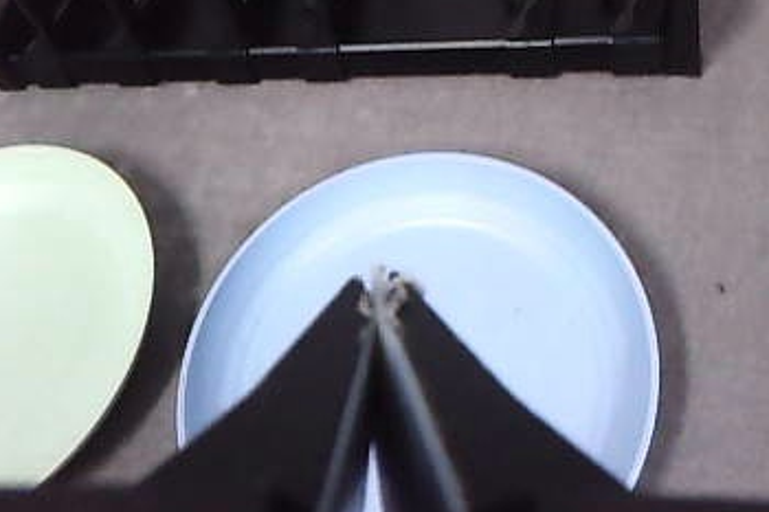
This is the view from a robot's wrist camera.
The straight-line distance between the gripper tips and the blue plate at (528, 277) is 32 centimetres.
